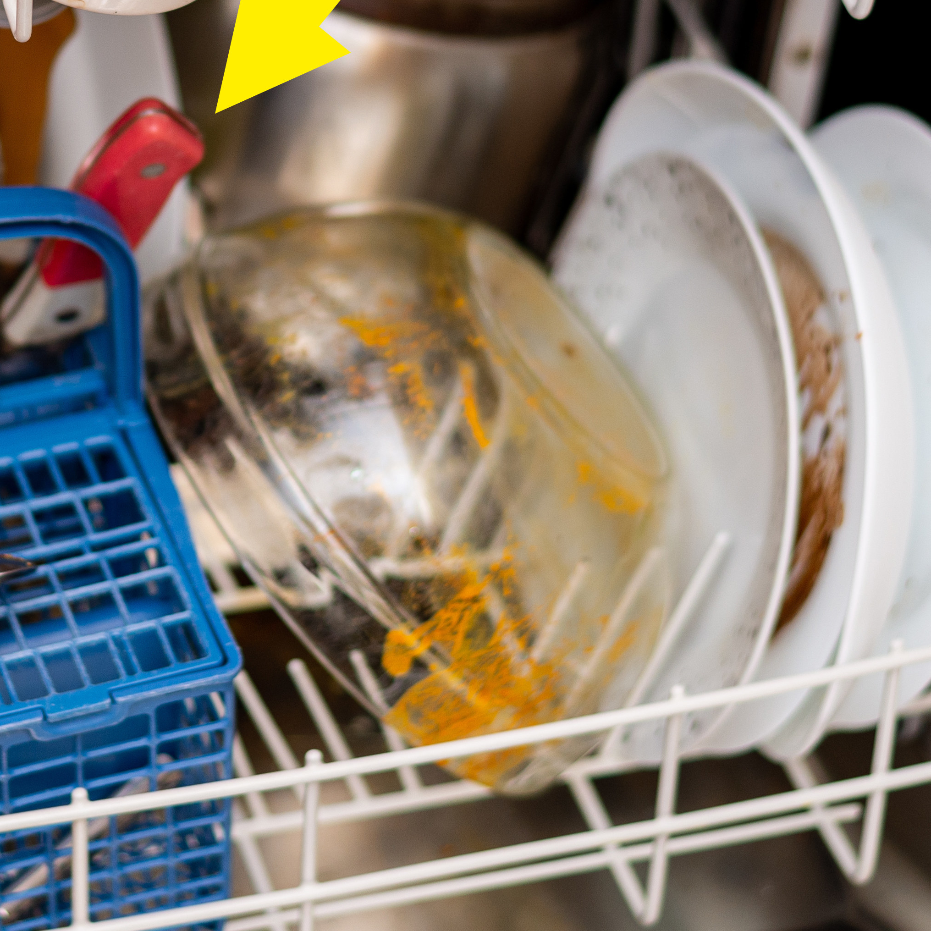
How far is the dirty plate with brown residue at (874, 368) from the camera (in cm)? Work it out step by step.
Opposite edges: (626, 87), (836, 713)
Actual size ≈ 19.4 cm
Size in pixels = sqrt((836 - 626)^2 + (713 - 87)^2) = 660 px
Focal length ≈ 4570 px
Depth = focal length * actual size / size in pixels = 4570 * 19.4 / 660 = 134.3 cm
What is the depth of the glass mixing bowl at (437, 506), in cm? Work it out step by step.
Opposite edges: (411, 203), (411, 744)
Actual size ≈ 15.9 cm
Size in pixels = 744 - 203 = 541 px
Depth = focal length * actual size / size in pixels = 4570 * 15.9 / 541 = 134.3 cm
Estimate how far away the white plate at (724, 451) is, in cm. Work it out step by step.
Opposite edges: (640, 155), (736, 686)
Actual size ≈ 16.5 cm
Size in pixels = sqrt((736 - 640)^2 + (686 - 155)^2) = 540 px
Depth = focal length * actual size / size in pixels = 4570 * 16.5 / 540 = 139.6 cm
